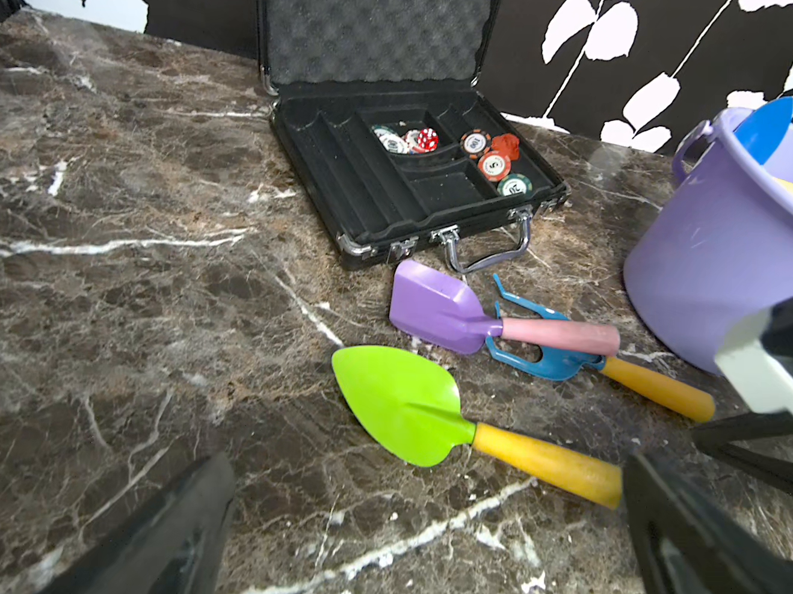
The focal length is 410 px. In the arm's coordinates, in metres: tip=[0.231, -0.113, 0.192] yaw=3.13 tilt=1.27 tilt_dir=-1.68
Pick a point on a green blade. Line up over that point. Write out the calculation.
Green blade: at (401, 392)
Going straight down, the gripper lands at: (326, 584)
Error right in the picture ~ 0.035 m
Error up in the picture ~ 0.101 m
Picture right, in the arm's axes = (cos(yaw), sin(yaw)) = (cos(3.13), sin(3.13)) = (-1.000, 0.012)
Picture up, in the arm's axes = (-sin(yaw), cos(yaw)) = (-0.012, -1.000)
Move = error right * picture right + error up * picture up = 0.035 * (-1.000, 0.012) + 0.101 * (-0.012, -1.000) = (-0.036, -0.101) m
New position = tip + move = (0.231, -0.113) + (-0.036, -0.101) = (0.195, -0.214) m
Length of the move = sqrt((-0.036)**2 + (-0.101)**2) = 0.107 m
Already lined up (within 0.02 m)? 0.107 >= 0.02, so no
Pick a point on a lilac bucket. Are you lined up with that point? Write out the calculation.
Lilac bucket: at (738, 247)
Going straight down, the gripper lands at: (326, 584)
Error right in the picture ~ 0.279 m
Error up in the picture ~ 0.193 m
Picture right, in the arm's axes = (cos(yaw), sin(yaw)) = (cos(3.13), sin(3.13)) = (-1.000, 0.012)
Picture up, in the arm's axes = (-sin(yaw), cos(yaw)) = (-0.012, -1.000)
Move = error right * picture right + error up * picture up = 0.279 * (-1.000, 0.012) + 0.193 * (-0.012, -1.000) = (-0.281, -0.190) m
New position = tip + move = (0.231, -0.113) + (-0.281, -0.190) = (-0.050, -0.303) m
Length of the move = sqrt((-0.281)**2 + (-0.190)**2) = 0.339 m
Lined up (within 0.02 m)? 0.339 >= 0.02, so no
